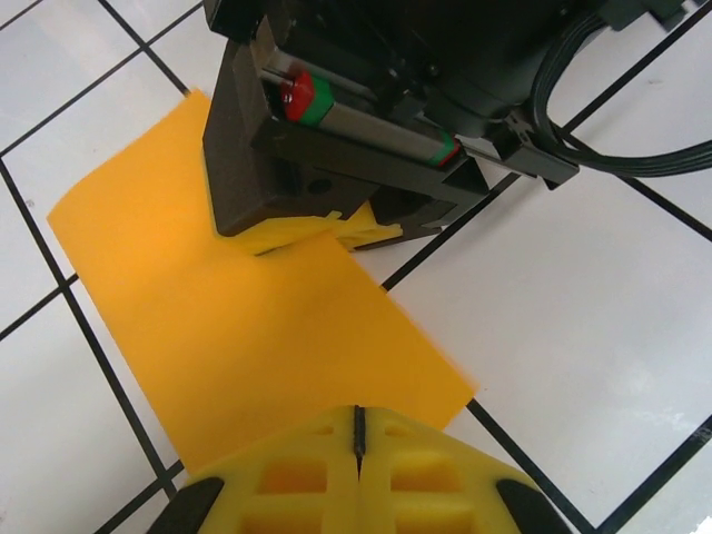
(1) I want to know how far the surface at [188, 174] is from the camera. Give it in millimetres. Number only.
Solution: 199
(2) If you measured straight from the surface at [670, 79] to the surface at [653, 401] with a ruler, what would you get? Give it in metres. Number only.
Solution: 0.127
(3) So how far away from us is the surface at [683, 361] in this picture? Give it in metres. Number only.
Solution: 0.137
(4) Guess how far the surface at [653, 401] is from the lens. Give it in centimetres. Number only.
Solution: 13.5
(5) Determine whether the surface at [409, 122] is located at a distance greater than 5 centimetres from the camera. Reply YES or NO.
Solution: YES
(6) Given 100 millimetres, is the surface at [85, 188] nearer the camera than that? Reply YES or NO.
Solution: NO
